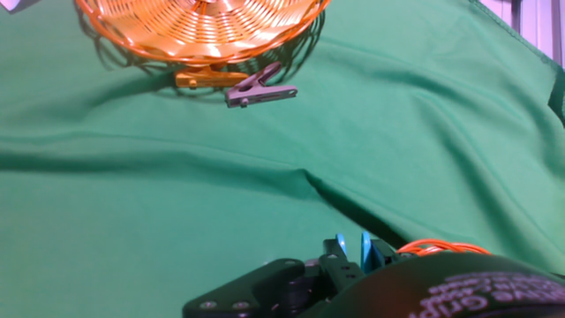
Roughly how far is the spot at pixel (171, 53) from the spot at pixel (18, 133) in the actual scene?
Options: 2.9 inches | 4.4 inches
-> 4.4 inches
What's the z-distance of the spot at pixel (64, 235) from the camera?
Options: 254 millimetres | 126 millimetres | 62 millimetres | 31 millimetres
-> 254 millimetres
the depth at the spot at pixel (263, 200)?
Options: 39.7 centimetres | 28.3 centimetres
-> 28.3 centimetres
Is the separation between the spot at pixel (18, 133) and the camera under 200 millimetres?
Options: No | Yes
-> No
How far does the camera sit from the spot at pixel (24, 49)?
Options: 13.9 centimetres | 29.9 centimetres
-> 29.9 centimetres
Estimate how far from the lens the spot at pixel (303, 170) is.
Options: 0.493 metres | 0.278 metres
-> 0.278 metres
